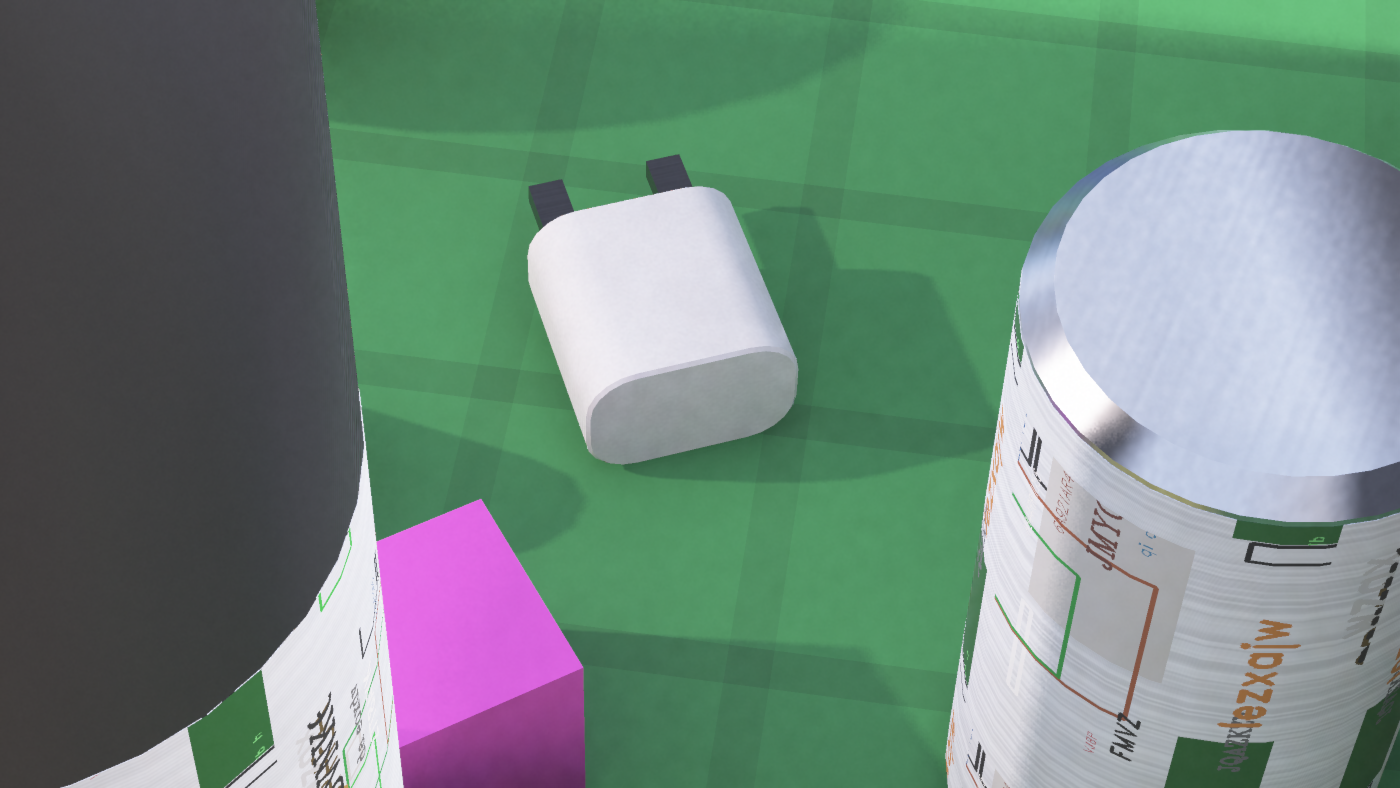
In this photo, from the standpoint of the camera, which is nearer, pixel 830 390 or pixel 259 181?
pixel 259 181

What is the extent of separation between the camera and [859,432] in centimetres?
52.7

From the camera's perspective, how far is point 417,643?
1.496ft

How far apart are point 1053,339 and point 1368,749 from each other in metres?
0.087

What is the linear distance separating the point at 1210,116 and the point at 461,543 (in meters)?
0.188

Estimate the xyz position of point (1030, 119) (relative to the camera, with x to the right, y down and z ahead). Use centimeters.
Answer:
(6.3, -5.2, 57.4)

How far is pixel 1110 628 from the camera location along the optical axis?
400mm

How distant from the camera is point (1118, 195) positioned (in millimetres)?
398

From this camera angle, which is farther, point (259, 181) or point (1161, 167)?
point (1161, 167)

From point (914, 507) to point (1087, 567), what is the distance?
0.123 meters

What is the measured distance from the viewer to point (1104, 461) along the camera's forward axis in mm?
378

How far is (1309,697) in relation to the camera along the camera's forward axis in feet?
1.325

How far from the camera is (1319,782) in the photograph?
425 millimetres

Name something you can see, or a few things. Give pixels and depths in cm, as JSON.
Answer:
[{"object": "cube", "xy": [477, 662], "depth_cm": 45.4}]

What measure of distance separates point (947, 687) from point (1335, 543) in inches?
5.09

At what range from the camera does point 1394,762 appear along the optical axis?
0.488 meters

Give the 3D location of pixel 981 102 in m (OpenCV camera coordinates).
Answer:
(0.054, -0.056, 0.577)
